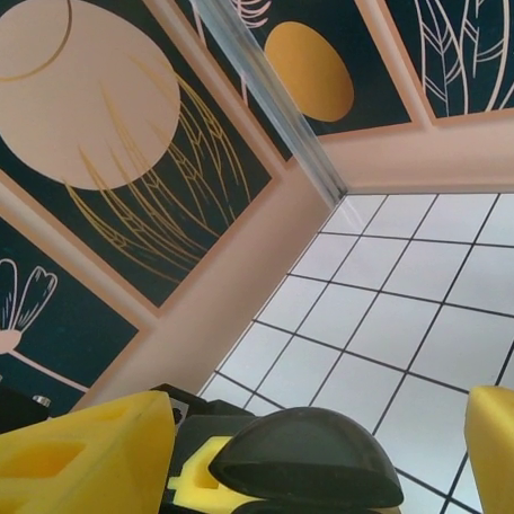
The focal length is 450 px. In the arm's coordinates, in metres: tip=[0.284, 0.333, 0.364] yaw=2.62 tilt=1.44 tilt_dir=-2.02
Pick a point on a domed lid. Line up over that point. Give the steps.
Domed lid: pixel (302, 457)
Spot straight below the gripper: (337, 431)
Offset right in the image ≈ -0.008 m
Offset up in the image ≈ -0.004 m
Image right, in the arm's axes = (cos(yaw), sin(yaw)) = (cos(2.62), sin(2.62)) = (-0.867, 0.498)
Image up, in the arm's axes = (-sin(yaw), cos(yaw)) = (-0.498, -0.867)
Move = offset right × image right + offset up × image up = -0.008 × (-0.867, 0.498) + (-0.004) × (-0.498, -0.867) = (0.009, -0.001) m
Target = tip + move = (0.284, 0.333) + (0.009, -0.001) = (0.293, 0.332) m
Distance to move = √(0.009² + (-0.001)²) = 0.009 m
Lined up before the move (within 0.02 m)? 0.009 < 0.02, so yes
